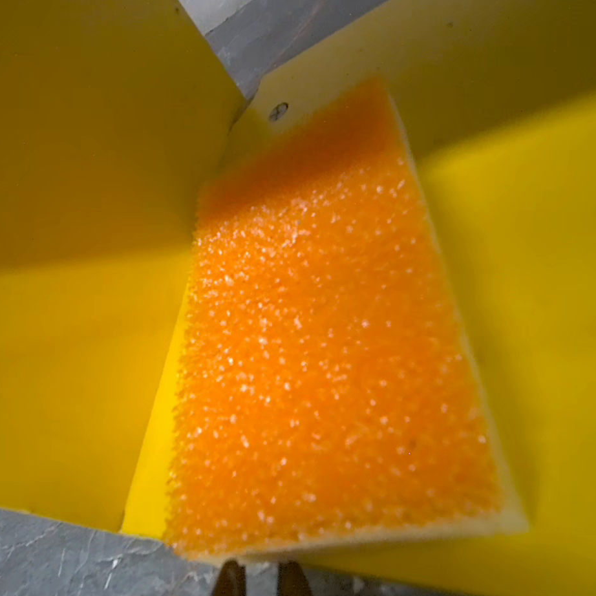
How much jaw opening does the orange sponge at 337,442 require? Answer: 6.8 cm
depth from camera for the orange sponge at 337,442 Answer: 8.4 cm
